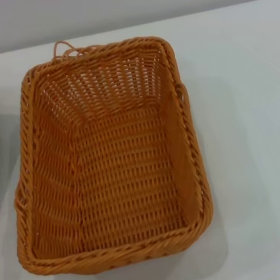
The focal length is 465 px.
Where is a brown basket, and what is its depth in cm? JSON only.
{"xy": [108, 157], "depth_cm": 60.0}
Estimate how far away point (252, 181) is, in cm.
55.6
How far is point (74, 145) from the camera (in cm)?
61.9
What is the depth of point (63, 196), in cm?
55.6
